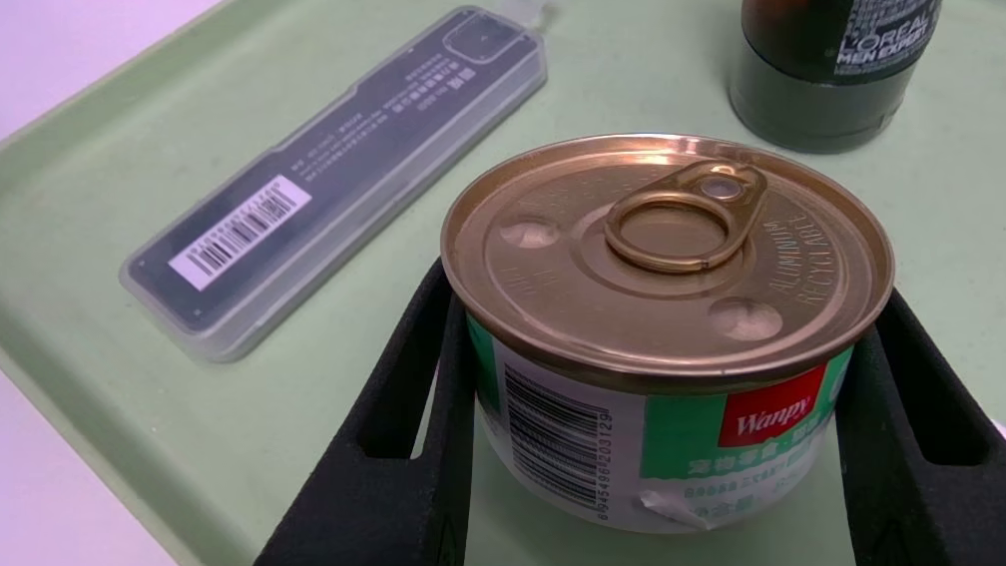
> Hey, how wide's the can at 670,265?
about 66 mm
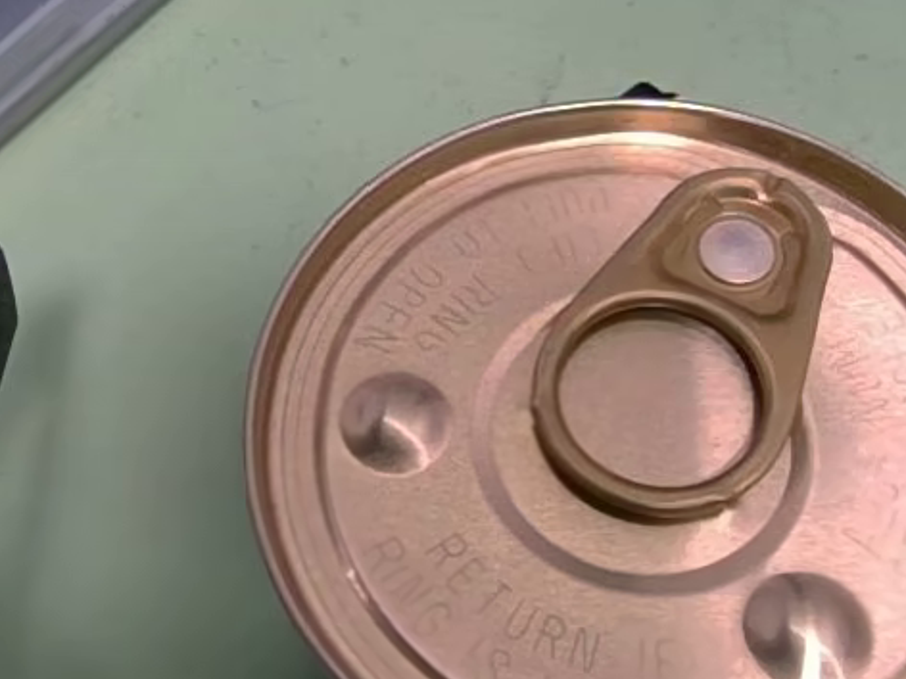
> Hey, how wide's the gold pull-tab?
about 21 mm
